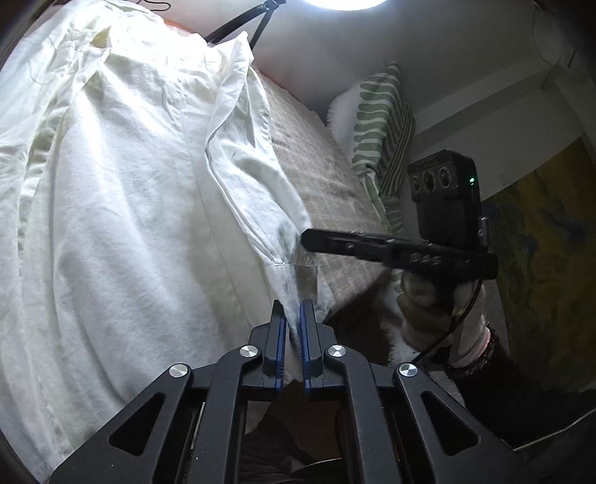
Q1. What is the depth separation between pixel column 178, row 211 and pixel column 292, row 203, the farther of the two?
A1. That's about 0.047 m.

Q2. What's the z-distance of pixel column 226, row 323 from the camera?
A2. 0.125 m.

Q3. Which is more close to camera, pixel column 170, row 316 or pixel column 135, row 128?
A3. The closer one is pixel column 170, row 316.

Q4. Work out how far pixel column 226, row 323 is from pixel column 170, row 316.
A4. It comes to 0.037 m.

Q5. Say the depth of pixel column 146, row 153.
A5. Looks like 0.121 m.

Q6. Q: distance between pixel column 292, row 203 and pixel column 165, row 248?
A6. approx 0.101 m

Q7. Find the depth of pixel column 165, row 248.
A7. That's 0.112 m.

